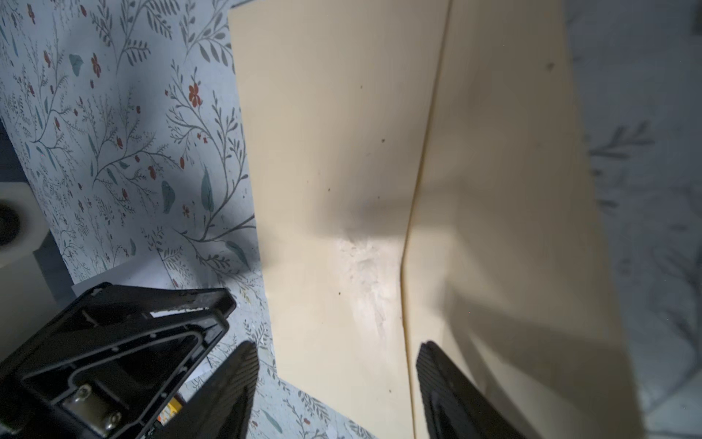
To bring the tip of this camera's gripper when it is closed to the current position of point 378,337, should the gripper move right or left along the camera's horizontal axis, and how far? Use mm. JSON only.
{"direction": "right", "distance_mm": 22}

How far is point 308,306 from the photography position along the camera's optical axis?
15.1 cm

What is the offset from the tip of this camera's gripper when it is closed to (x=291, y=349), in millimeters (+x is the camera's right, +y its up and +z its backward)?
(-32, -39, -78)

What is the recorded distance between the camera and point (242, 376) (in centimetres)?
7.9

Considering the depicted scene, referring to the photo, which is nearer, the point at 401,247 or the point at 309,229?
the point at 401,247

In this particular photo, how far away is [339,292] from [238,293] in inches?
3.80

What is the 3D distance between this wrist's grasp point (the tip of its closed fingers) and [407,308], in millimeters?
40

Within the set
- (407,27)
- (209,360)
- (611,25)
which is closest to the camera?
(611,25)

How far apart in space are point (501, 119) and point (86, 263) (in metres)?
0.607

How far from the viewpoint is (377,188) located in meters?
0.107

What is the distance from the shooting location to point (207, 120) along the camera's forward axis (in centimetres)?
15.4

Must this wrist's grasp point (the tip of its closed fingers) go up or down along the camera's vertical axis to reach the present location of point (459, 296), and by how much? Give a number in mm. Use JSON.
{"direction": "up", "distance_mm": 19}

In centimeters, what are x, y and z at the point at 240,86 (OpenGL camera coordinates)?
(-5.3, 6.4, -13.2)

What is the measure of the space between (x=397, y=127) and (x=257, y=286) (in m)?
0.137

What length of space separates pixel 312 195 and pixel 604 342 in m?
0.120

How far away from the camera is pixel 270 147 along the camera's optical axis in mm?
132

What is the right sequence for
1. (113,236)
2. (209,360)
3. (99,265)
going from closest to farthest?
(209,360) → (113,236) → (99,265)

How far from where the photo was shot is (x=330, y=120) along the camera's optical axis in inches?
4.32

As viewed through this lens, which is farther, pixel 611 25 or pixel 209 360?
pixel 209 360

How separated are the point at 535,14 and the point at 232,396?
13.3cm

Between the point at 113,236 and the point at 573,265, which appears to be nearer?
the point at 573,265

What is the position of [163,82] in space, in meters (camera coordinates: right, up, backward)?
(-0.120, 0.084, -0.168)

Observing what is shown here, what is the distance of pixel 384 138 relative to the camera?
9.9 cm

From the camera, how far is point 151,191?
22.2 centimetres

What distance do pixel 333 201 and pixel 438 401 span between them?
83 millimetres

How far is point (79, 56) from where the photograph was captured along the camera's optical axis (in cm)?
22.6

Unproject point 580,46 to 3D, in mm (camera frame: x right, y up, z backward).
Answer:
(64, 42, -65)
